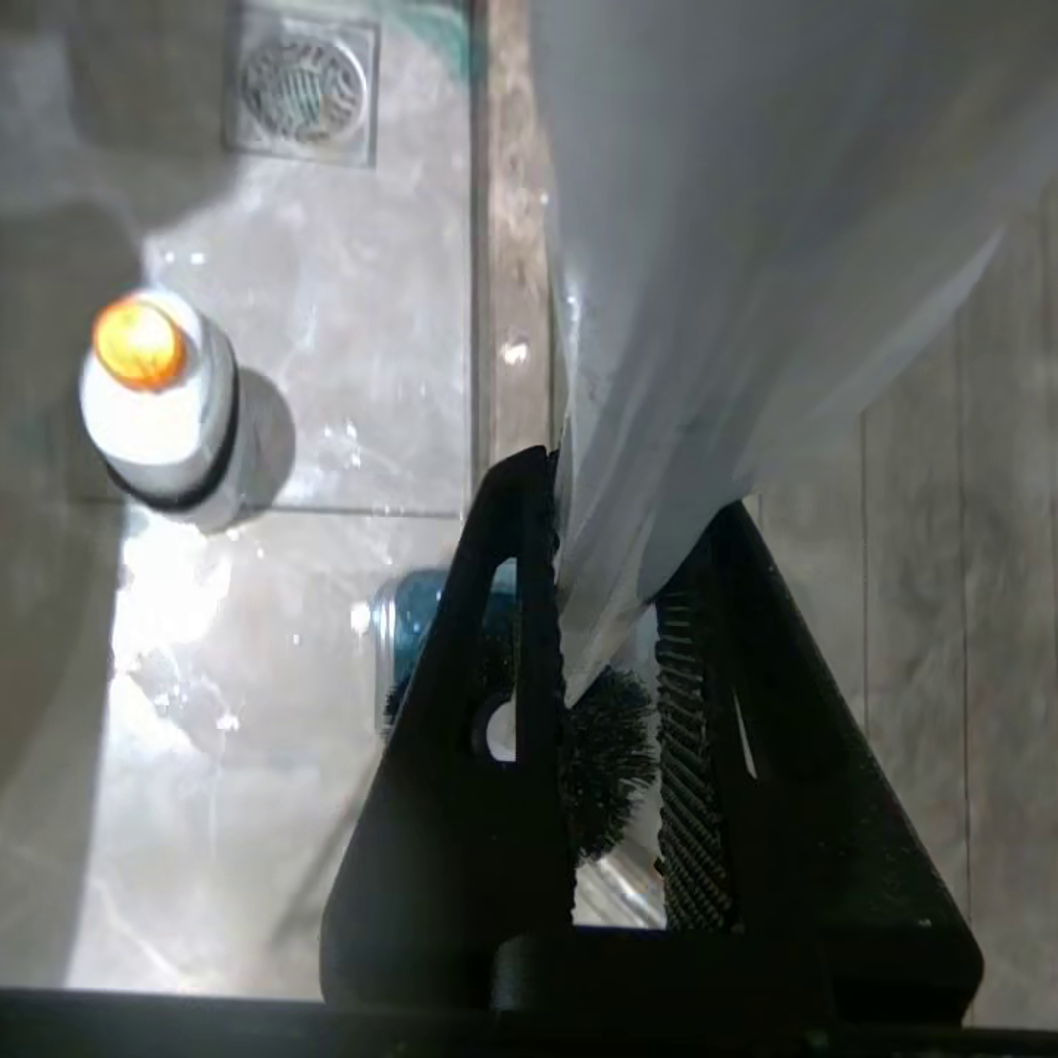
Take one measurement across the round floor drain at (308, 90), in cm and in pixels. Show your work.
Actual size ≈ 8.4 cm
Endpoints: (240, 90), (365, 90)
Apparent size = 365 - 240 = 125 px
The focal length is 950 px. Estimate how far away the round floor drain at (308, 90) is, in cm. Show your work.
Distance = focal length · actual size / apparent size = 950 · 8.4 / 125 = 63.8 cm
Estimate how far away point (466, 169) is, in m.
0.665
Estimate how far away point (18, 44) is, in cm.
60.5
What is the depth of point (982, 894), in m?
0.680
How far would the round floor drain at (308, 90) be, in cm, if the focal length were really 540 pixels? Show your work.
Distance = focal length · actual size / apparent size = 540 · 8.4 / 125 = 36.3 cm
